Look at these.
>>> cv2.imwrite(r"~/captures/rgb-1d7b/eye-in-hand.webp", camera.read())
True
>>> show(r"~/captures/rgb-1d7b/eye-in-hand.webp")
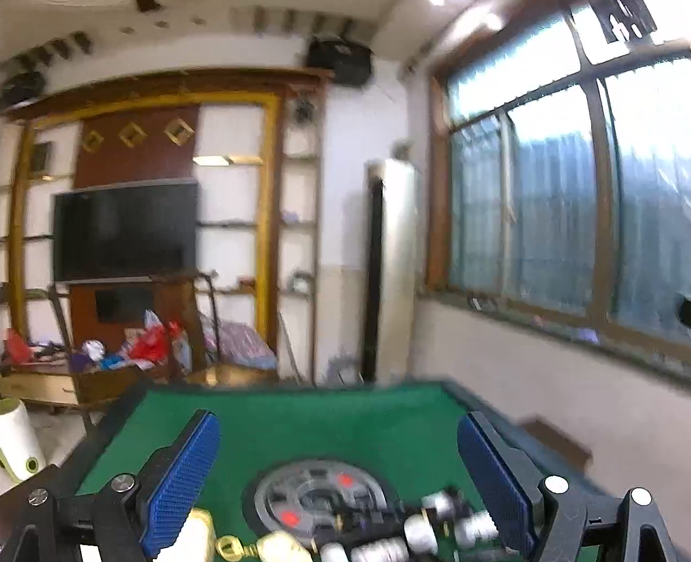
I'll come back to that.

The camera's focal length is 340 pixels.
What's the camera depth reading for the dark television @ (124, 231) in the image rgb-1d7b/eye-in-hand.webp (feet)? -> 6.5
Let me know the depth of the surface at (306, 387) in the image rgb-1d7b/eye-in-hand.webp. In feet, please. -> 2.8
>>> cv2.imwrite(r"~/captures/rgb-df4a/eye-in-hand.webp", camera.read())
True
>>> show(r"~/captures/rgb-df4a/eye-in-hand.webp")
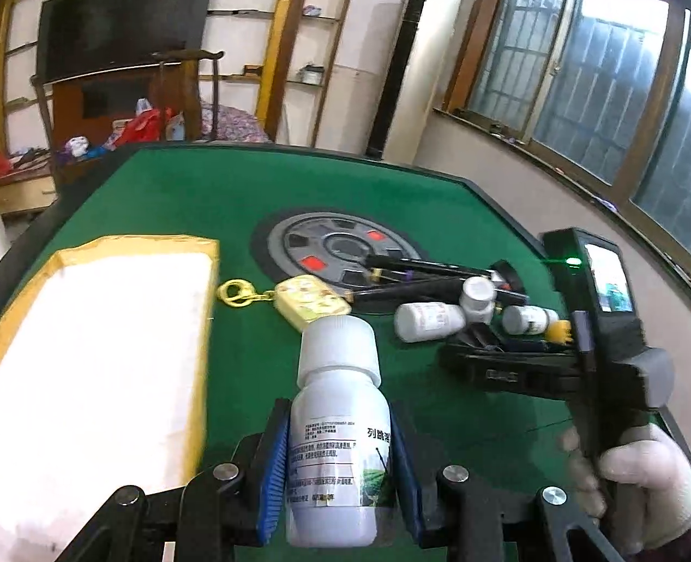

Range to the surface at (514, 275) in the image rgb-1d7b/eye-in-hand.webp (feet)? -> 5.5
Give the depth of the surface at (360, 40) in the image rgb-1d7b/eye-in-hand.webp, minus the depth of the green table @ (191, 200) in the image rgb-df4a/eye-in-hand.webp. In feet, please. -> 5.9
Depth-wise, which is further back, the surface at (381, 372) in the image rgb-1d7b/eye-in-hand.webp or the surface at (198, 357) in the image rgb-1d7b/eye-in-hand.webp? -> surface at (381, 372) in the image rgb-1d7b/eye-in-hand.webp
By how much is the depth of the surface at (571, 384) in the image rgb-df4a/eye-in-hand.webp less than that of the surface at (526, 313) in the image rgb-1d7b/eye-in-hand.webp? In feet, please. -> 4.4
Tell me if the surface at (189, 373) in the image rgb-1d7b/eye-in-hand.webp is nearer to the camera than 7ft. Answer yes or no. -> yes
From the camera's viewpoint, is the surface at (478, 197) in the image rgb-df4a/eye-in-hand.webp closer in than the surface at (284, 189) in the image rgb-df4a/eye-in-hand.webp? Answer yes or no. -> no
